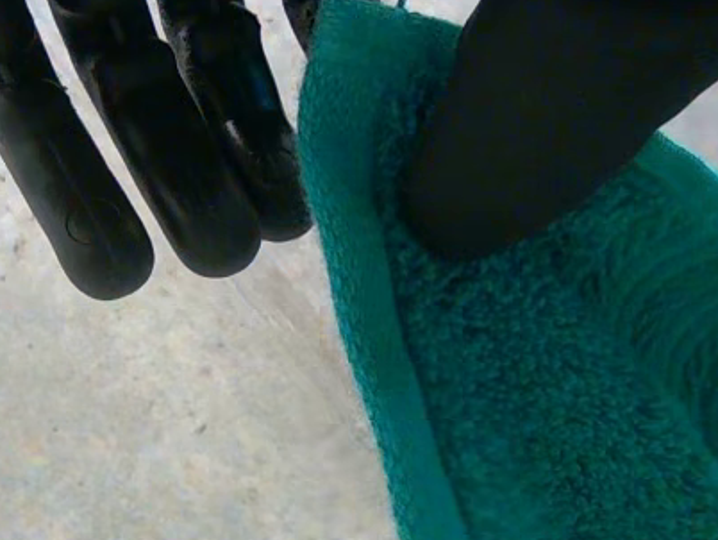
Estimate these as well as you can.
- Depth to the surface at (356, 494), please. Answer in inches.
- ~28.7in
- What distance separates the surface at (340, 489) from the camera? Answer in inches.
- ~28.6in
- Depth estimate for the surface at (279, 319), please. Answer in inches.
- ~30.3in
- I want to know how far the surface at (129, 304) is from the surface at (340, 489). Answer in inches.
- ~11.7in
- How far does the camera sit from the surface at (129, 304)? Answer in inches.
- ~29.2in
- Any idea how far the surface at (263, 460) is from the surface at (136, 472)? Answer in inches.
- ~5.1in
